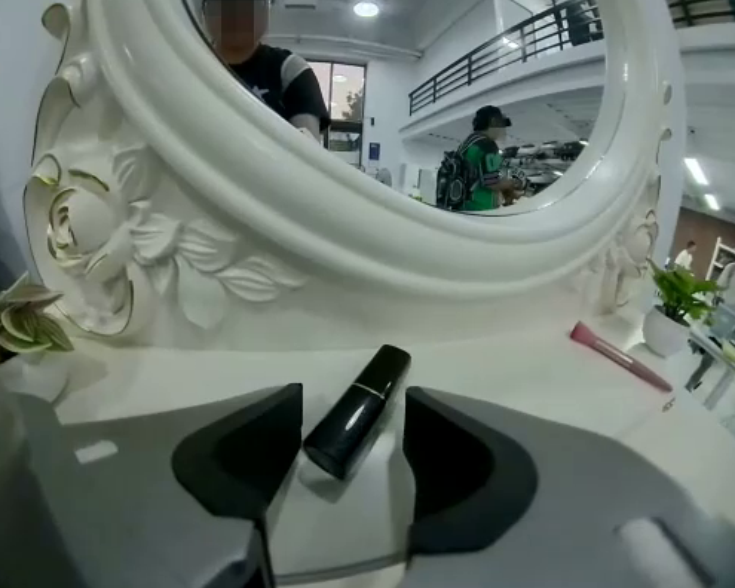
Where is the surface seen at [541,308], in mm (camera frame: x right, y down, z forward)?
(153, 14, 172)

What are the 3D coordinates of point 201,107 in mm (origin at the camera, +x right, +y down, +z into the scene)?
(-69, -77, 61)

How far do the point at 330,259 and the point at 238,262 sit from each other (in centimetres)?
5.2

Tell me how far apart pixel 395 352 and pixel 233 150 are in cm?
13.1

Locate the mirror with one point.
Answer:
[376,224]

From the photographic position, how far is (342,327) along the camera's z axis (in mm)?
143

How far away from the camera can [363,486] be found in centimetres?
7.8

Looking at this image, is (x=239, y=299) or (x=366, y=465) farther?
(x=239, y=299)

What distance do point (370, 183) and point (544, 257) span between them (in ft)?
0.42

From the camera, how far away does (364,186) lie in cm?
9.4

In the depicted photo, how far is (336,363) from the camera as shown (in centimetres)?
14.3

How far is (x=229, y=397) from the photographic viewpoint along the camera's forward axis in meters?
0.11

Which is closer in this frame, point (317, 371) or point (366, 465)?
point (366, 465)

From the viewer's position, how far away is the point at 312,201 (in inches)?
3.57

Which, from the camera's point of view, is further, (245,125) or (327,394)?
(327,394)

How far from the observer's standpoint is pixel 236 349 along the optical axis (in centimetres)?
13.5

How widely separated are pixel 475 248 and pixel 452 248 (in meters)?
0.02

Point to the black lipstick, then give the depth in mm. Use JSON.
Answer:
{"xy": [357, 412], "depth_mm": 99}

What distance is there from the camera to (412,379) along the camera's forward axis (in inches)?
5.41
